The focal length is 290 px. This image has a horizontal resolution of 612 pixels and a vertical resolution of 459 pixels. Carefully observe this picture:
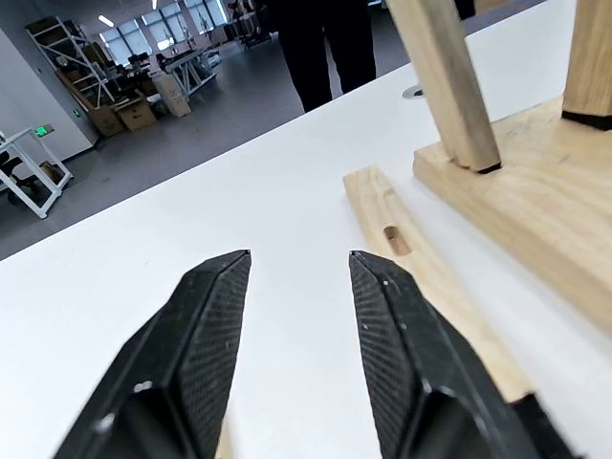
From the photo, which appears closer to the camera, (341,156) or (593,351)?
(593,351)

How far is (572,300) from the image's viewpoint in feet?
0.479

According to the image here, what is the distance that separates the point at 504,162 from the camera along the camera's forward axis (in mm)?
206

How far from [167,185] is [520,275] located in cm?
44.9

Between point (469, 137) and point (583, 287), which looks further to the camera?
point (469, 137)

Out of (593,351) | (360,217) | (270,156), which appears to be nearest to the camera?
(593,351)

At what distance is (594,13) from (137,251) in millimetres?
436

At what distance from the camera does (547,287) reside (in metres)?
0.157

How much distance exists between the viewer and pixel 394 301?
65 millimetres

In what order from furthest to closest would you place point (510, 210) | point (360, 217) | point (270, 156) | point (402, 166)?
point (270, 156), point (402, 166), point (360, 217), point (510, 210)

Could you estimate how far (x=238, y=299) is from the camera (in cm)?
8.6

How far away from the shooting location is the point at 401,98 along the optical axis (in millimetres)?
417

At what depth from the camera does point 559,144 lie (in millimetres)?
201

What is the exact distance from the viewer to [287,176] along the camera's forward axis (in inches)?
13.79

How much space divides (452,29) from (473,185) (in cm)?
9.2

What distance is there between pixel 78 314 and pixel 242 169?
24.8 cm

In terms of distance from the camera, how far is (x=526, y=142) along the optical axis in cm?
21.4

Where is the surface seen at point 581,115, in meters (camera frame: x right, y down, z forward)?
(0.200, -0.093, 0.207)

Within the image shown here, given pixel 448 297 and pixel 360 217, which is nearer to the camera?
pixel 448 297

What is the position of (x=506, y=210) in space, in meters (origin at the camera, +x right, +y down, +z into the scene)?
(0.118, -0.020, 0.171)

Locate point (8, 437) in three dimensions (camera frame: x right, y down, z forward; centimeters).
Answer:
(-20.9, 13.6, 19.6)

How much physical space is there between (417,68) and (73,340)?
345mm

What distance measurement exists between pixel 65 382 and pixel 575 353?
0.322 metres
